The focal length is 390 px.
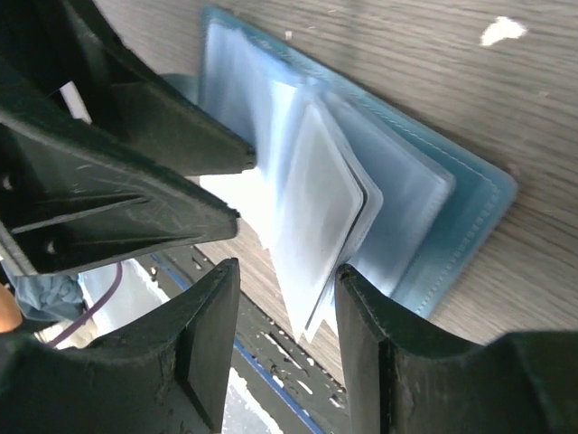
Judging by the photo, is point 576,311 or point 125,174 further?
point 125,174

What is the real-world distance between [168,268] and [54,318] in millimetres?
774

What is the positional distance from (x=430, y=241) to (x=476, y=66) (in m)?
0.06

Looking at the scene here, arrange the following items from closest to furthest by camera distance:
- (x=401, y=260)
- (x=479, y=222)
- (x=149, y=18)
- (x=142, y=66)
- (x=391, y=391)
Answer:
1. (x=391, y=391)
2. (x=479, y=222)
3. (x=401, y=260)
4. (x=142, y=66)
5. (x=149, y=18)

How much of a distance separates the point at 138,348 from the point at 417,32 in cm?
11.4

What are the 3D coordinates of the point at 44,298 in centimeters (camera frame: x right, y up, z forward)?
(-53.2, -17.8, 84.8)

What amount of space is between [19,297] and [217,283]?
0.94 m

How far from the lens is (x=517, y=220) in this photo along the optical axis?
0.378 feet

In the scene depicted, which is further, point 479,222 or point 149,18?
point 149,18

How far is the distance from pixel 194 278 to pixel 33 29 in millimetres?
217

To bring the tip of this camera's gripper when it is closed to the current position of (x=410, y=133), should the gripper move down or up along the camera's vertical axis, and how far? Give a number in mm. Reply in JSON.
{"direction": "up", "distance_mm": 48}

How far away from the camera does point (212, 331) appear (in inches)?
3.83

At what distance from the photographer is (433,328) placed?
0.269 feet

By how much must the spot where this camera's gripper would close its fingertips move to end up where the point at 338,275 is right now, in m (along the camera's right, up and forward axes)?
(0.017, 0.001, -0.021)

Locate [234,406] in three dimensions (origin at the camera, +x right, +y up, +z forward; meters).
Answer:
(-0.052, -0.179, 0.367)

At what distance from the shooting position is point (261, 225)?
0.693 feet

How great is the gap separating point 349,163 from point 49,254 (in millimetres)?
119

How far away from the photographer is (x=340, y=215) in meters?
0.13

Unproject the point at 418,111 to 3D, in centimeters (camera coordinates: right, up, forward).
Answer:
(4.2, 3.4, 12.7)

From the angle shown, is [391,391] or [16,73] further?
[16,73]

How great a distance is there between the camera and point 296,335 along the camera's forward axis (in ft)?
0.76

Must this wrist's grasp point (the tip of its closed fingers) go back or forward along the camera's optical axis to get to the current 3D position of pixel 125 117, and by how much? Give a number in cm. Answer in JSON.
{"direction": "forward", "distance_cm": 3.5}

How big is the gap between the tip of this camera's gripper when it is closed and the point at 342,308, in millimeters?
38

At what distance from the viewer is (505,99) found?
0.348 feet

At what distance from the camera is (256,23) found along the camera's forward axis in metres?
0.17

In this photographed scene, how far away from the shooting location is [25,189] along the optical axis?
140 millimetres

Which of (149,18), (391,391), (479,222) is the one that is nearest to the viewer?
(391,391)
